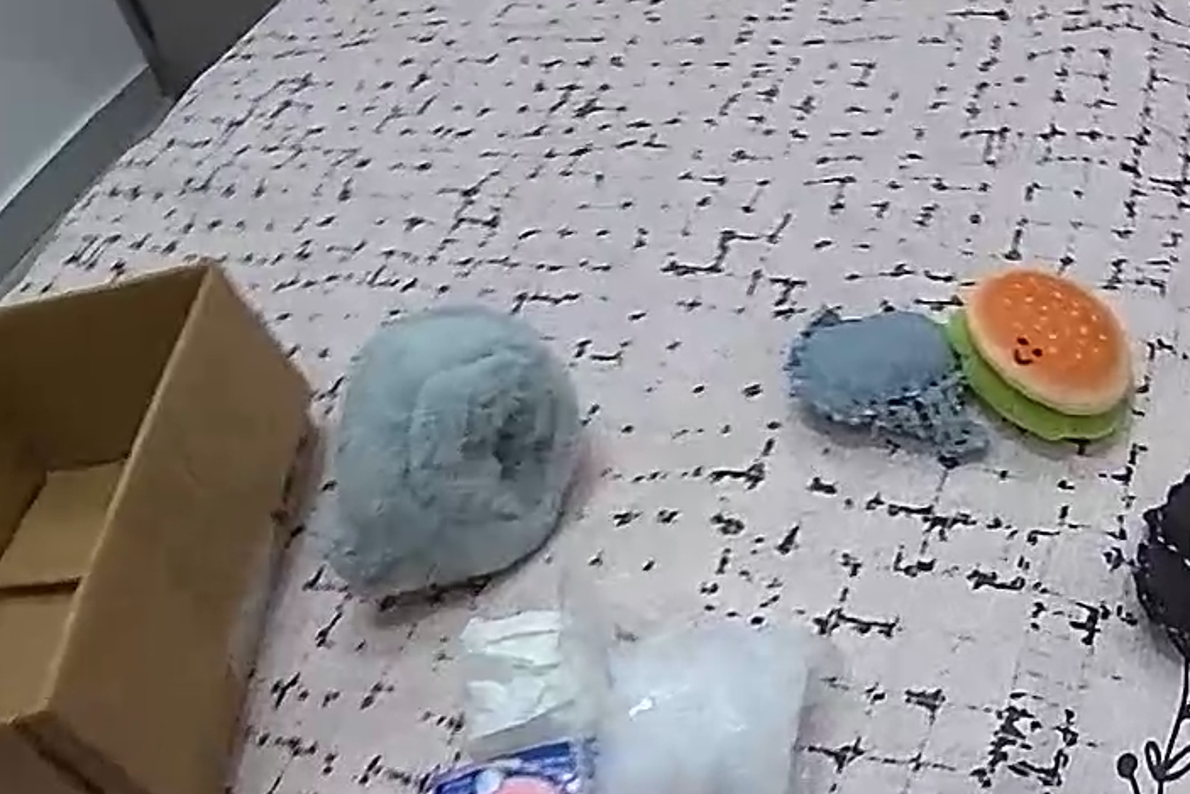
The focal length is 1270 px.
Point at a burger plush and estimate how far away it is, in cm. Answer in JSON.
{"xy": [1052, 354], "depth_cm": 37.2}
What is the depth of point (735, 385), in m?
0.452
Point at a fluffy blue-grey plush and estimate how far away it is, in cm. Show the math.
Pixel: (464, 478)
Edges: (429, 594), (483, 305)
Apparent span = √((483 - 429)² + (594 - 305)²) = 294 px
True span ≈ 9.8 cm
Distance = focal length × true span / apparent span = 1270 × 9.8 / 294 = 42.3 cm
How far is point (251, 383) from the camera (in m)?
0.456
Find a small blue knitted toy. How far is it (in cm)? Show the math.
Pixel: (879, 376)
Edges: (790, 344), (970, 398)
Apparent span = √((970 - 790)² + (398 - 344)²) = 188 px
True span ≈ 6.2 cm
Distance = focal length × true span / apparent span = 1270 × 6.2 / 188 = 41.9 cm
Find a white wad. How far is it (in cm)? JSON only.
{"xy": [523, 672], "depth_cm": 36.3}
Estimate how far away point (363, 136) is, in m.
0.662
